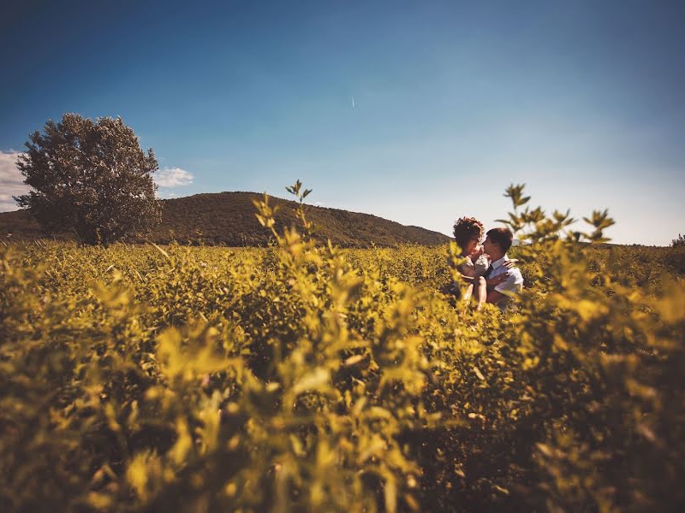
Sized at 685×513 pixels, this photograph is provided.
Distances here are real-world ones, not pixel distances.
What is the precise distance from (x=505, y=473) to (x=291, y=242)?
1.85m

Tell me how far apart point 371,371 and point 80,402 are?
1.35 metres

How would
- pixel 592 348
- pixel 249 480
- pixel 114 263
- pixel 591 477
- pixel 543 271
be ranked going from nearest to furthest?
pixel 249 480
pixel 591 477
pixel 592 348
pixel 543 271
pixel 114 263

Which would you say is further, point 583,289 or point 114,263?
point 114,263

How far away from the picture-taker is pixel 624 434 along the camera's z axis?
122 cm

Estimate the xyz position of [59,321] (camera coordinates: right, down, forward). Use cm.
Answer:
(-168, 39, 168)

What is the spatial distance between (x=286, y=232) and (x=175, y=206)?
73.7m

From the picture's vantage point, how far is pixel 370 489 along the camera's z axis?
1.41m

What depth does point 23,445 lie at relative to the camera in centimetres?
96

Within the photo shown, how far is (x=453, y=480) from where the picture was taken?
1.83 meters

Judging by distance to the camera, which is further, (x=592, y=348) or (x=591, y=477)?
(x=592, y=348)

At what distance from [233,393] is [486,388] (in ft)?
4.96

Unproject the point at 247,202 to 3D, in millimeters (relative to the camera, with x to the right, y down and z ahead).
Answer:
(-21355, -12049, 65665)

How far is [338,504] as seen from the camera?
0.88 meters

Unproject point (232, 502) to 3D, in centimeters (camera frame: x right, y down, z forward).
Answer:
(-30, 66, 79)

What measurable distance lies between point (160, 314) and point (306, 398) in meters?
1.72

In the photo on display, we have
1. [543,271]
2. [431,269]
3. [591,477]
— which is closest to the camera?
[591,477]

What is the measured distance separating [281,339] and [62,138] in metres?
31.9

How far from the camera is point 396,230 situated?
76.1 metres

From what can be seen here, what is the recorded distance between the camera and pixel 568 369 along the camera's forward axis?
1.43m

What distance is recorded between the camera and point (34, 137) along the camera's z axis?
22.0 meters

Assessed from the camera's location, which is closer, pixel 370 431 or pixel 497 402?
pixel 370 431

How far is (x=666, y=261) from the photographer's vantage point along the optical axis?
13950 millimetres
